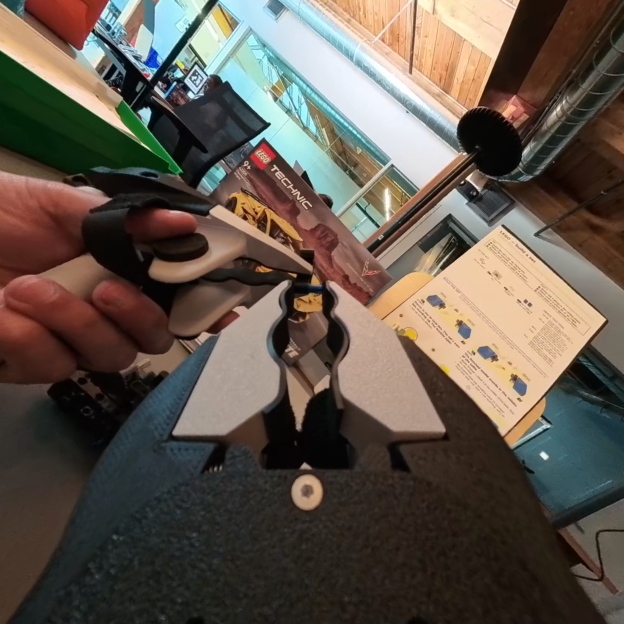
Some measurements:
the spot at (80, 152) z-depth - 0.4 metres
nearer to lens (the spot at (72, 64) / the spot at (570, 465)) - the spot at (72, 64)
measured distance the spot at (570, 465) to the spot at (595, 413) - 0.8 metres
